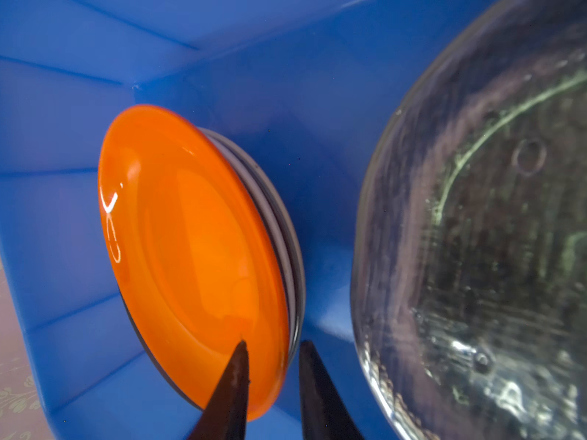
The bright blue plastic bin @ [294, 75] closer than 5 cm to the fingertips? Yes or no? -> no
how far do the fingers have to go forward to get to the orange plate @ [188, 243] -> 6.9 cm
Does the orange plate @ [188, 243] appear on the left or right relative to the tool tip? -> left
